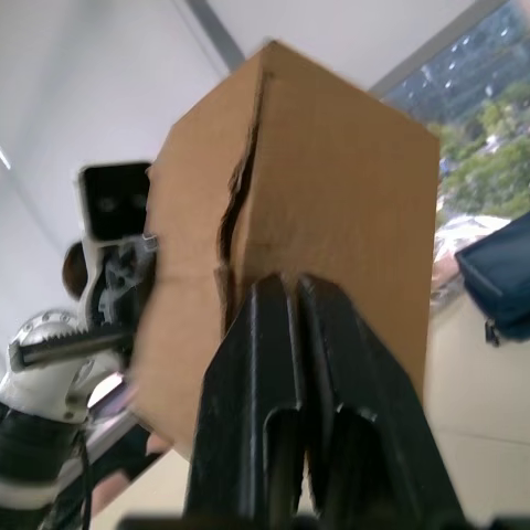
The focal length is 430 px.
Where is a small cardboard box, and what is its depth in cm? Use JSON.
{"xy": [288, 173], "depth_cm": 11.0}
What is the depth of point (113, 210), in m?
0.223
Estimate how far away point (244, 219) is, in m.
0.102
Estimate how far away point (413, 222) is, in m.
0.136
